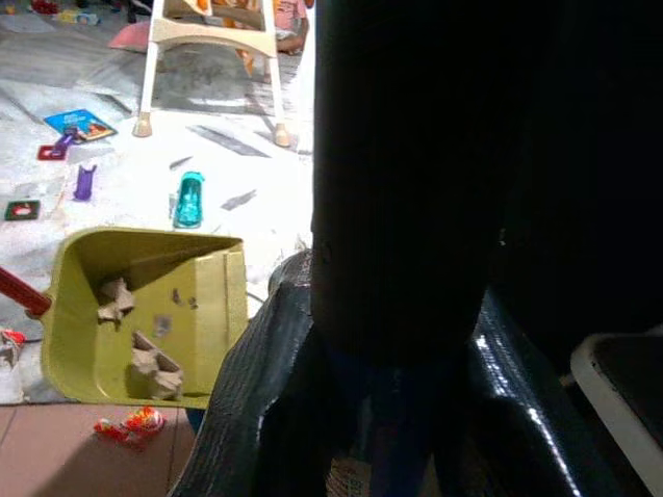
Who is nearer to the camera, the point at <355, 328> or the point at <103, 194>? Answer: I'd say the point at <355, 328>.
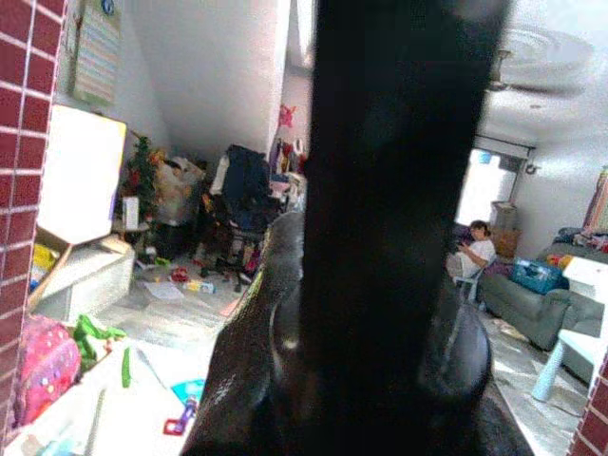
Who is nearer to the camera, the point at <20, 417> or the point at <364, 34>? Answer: I'd say the point at <364, 34>.
